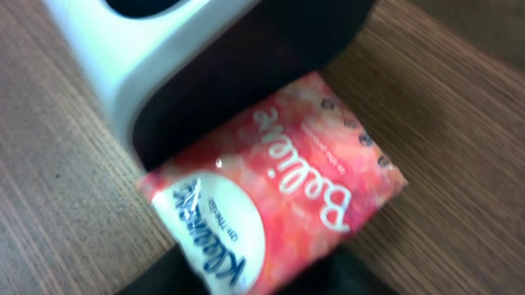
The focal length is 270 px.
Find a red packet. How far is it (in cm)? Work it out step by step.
Position in the image: (272, 189)
Edges: (184, 251), (363, 127)
Apparent size = √((363 − 184)² + (251 − 127)²) = 218 px
Physical size ≈ 6.2 cm
Depth = focal length × physical size / apparent size = 270 × 6.2 / 218 = 7.7 cm
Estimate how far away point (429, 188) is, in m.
0.110
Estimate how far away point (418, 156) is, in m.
0.116
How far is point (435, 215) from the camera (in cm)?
10.6
